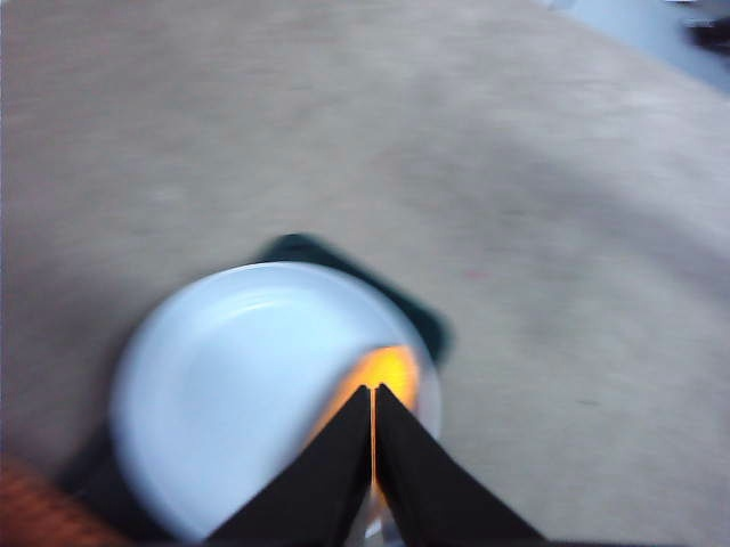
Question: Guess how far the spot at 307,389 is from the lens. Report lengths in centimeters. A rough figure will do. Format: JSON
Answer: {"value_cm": 38}

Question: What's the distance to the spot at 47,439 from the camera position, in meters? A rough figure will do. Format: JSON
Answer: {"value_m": 0.33}

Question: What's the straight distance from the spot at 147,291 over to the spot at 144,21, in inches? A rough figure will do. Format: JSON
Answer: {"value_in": 13}

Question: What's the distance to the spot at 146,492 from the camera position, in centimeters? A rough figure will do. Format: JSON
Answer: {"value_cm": 31}

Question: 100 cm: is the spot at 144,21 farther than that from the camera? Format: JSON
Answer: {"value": false}

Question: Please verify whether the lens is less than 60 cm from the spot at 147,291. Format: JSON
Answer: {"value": true}

